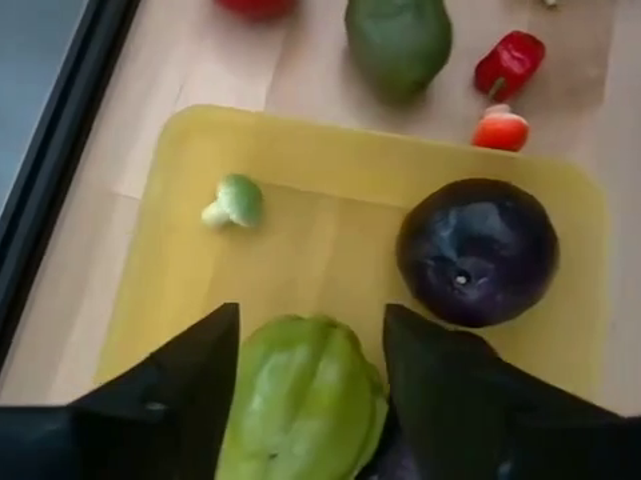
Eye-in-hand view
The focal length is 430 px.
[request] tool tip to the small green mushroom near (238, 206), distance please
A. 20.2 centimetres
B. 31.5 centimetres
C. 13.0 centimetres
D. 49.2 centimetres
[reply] C.
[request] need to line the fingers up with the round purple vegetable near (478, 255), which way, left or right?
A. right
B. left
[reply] A.
